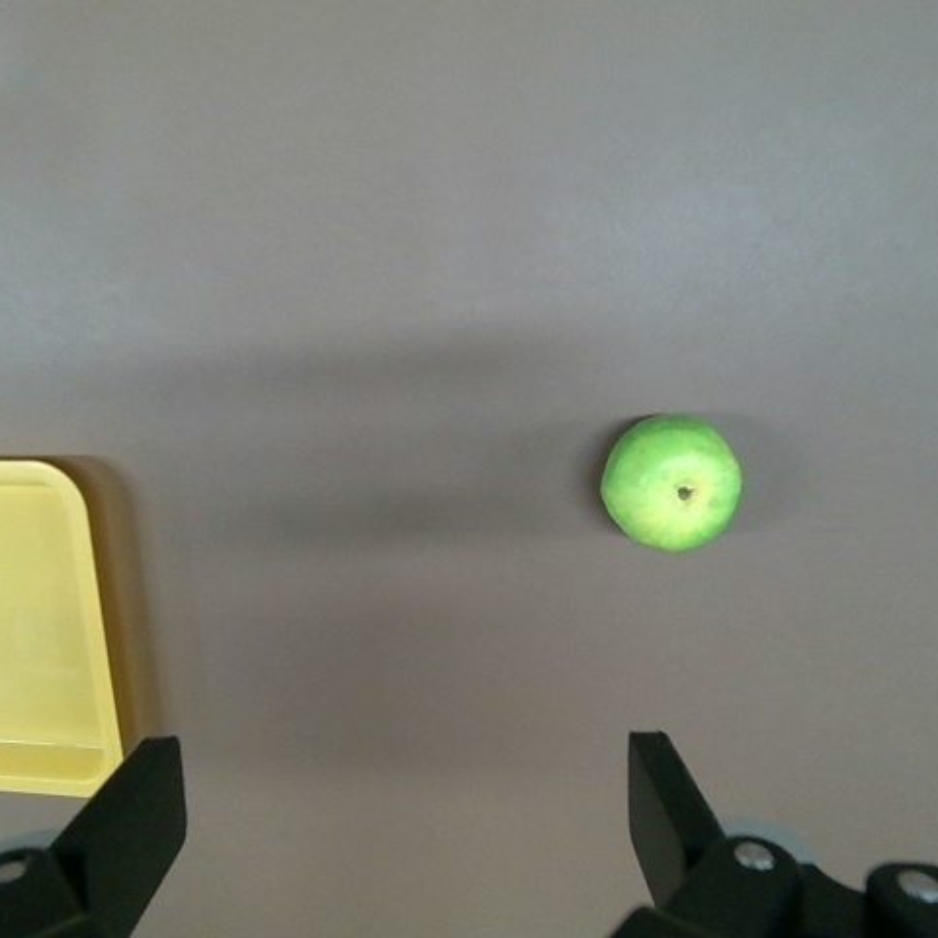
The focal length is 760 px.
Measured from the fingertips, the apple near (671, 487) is 281 millimetres away.
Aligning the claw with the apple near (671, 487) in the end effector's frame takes 130 millimetres to the right and 23 millimetres up.
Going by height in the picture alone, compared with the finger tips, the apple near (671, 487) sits higher.
